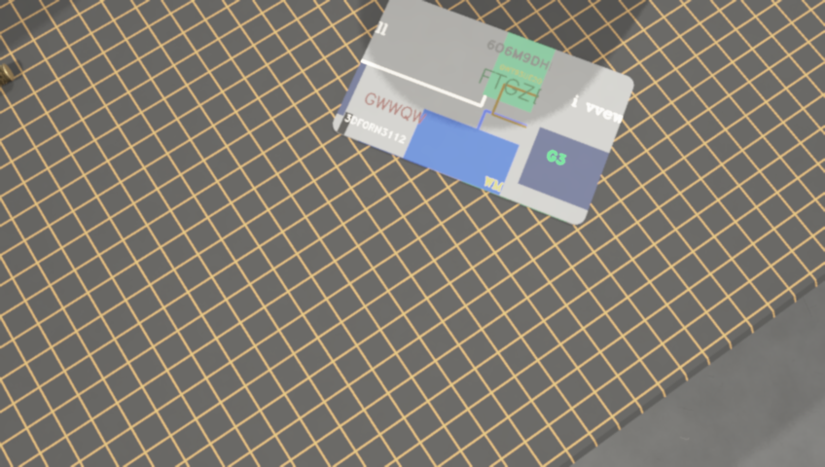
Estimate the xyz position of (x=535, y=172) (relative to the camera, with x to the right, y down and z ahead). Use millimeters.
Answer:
(39, -19, 242)

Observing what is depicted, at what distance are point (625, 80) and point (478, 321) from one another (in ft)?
0.306

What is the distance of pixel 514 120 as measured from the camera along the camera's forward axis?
24.6cm

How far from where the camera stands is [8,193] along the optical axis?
0.241 metres

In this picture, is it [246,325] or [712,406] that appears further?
[712,406]

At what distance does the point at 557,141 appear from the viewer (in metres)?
0.244

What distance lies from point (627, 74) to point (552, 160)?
0.131 feet

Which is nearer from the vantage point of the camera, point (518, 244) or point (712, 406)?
point (518, 244)

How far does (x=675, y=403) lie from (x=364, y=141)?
703 millimetres

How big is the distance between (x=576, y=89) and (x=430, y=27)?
52 millimetres

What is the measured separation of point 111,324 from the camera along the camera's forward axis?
0.231 metres

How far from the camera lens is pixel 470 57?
251mm

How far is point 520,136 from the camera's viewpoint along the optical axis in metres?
0.245

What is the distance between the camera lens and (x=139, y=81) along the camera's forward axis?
0.250 meters

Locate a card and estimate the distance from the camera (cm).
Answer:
(485, 108), 24.7 cm

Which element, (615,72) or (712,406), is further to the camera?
(712,406)

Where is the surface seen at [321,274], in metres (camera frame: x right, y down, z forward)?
(-0.028, 0.013, 0.235)

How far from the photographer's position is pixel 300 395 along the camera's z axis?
0.743ft
